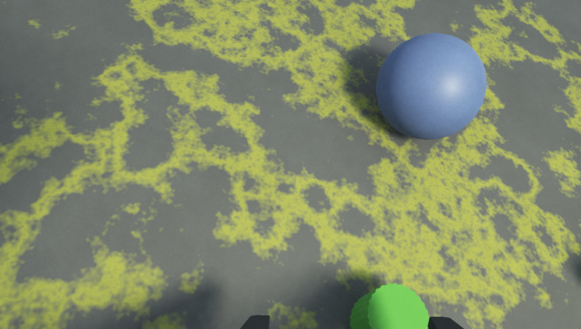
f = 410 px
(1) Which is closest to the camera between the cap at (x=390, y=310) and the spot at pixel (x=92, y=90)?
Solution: When the cap at (x=390, y=310) and the spot at pixel (x=92, y=90) are compared by distance to the camera, the closer is the cap at (x=390, y=310).
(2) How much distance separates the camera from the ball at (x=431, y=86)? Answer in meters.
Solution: From where the picture was taken, the ball at (x=431, y=86) is about 0.196 m away.
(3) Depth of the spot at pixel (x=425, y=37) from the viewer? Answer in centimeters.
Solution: Relative to the camera, the spot at pixel (x=425, y=37) sits at a depth of 20.7 cm.
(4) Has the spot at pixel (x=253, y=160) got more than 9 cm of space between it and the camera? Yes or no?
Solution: Yes
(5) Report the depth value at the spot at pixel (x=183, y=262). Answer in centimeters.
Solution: Looking through the camera, the spot at pixel (x=183, y=262) is about 17.2 cm away.
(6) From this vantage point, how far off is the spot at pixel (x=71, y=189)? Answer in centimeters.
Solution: The spot at pixel (x=71, y=189) sits 17.5 cm from the camera.
